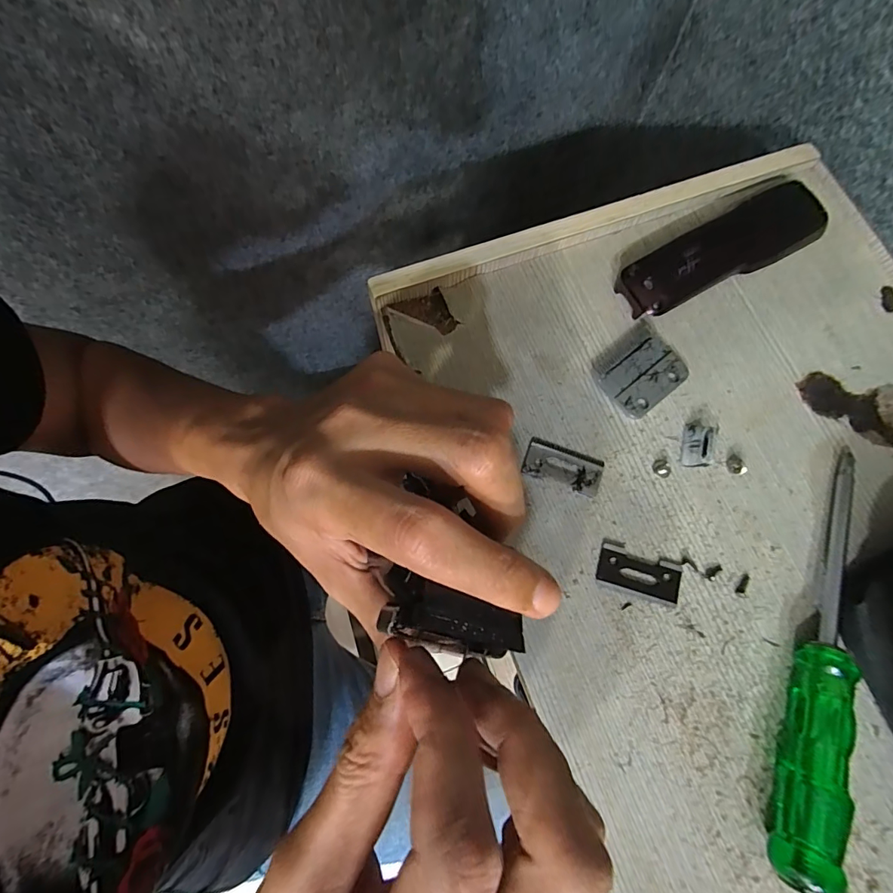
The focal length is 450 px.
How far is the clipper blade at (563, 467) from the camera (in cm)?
23.8
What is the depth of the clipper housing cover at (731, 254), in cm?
26.5
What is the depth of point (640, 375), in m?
0.249
